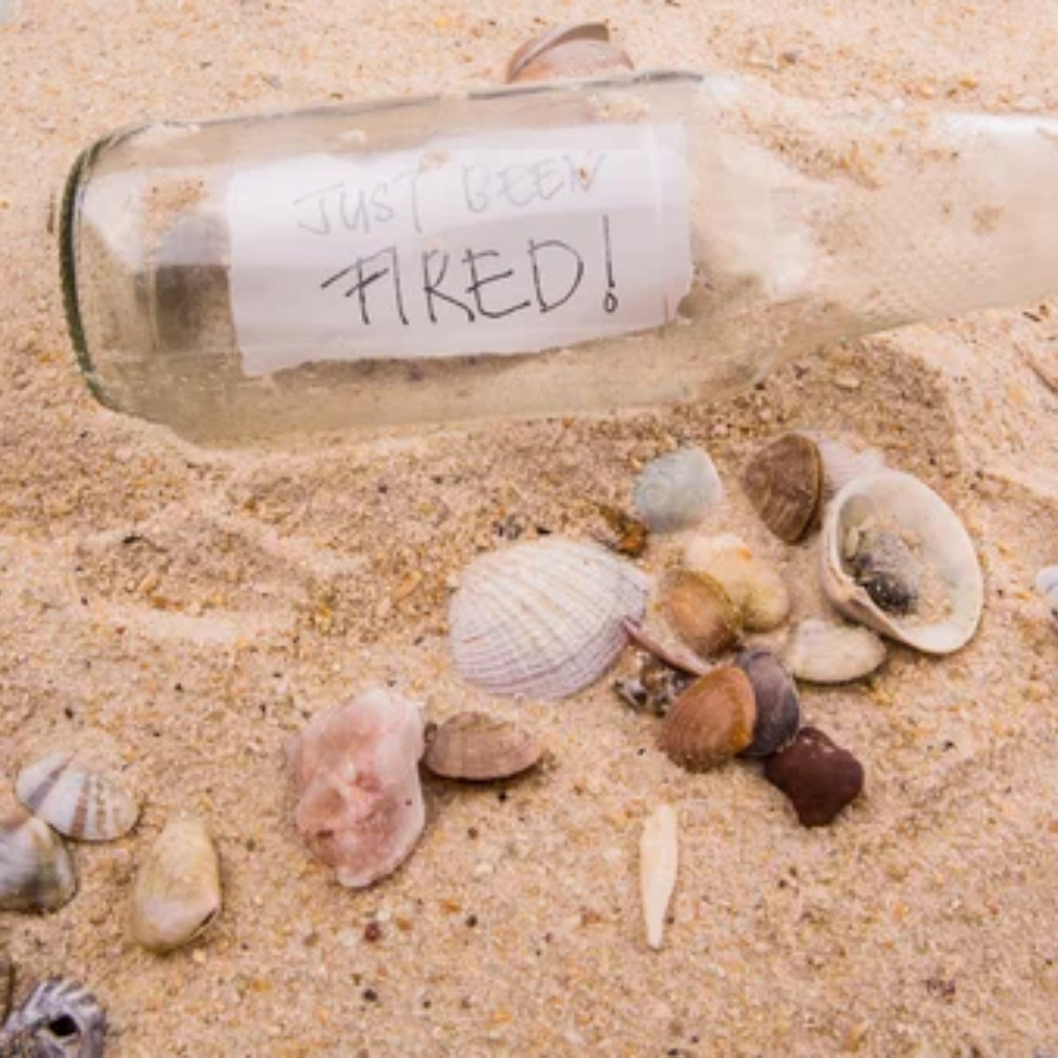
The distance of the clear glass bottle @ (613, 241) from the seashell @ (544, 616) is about 7 cm.
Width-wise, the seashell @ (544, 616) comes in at 4 cm.
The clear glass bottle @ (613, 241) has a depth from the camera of 27 cm.
